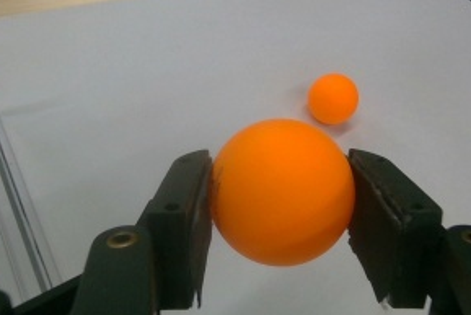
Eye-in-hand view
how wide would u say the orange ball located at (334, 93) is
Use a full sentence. The breadth of the orange ball located at (334, 93) is about 3.8cm.
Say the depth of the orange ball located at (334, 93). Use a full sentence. The distance from the camera to the orange ball located at (334, 93) is 26.5cm.
